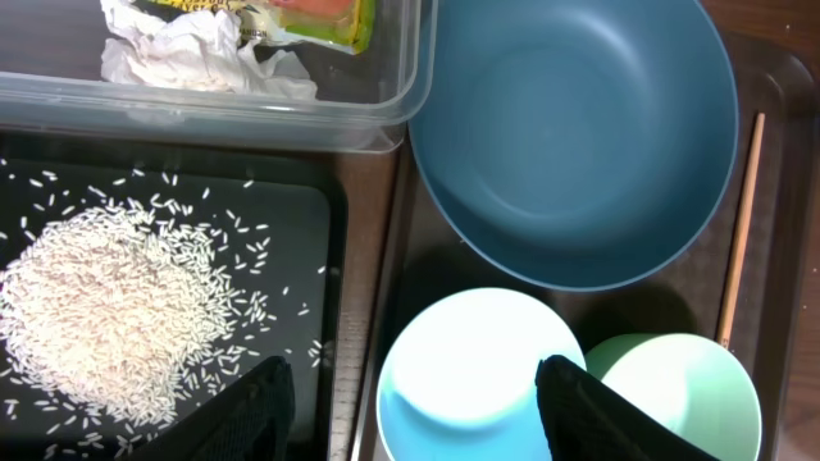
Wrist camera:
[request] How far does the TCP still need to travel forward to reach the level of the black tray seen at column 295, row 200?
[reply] 6.5 in
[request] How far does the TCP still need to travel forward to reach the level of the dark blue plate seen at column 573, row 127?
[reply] 8.5 in
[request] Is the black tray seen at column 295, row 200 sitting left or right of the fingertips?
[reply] left
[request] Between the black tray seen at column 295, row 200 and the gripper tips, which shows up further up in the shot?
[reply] the black tray seen at column 295, row 200
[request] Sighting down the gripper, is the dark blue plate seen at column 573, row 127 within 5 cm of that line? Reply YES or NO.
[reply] NO
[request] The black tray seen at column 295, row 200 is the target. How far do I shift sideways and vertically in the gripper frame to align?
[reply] 2.8 in to the left and 0.9 in down
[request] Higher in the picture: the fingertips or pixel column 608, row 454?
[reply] the fingertips
